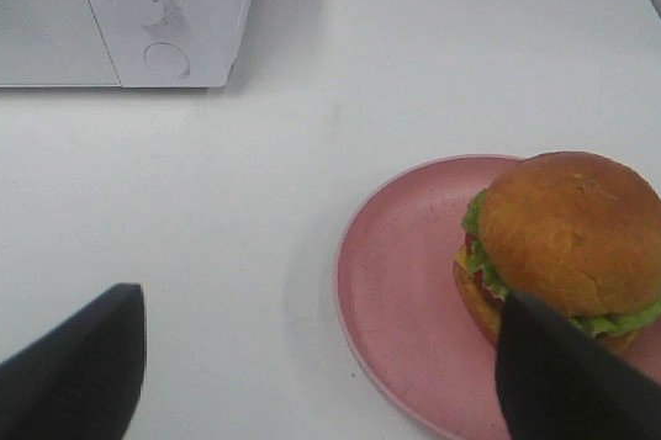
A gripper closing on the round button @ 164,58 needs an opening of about 3.5 centimetres.
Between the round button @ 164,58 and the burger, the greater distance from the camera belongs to the round button.
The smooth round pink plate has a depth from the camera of 36.9 centimetres.
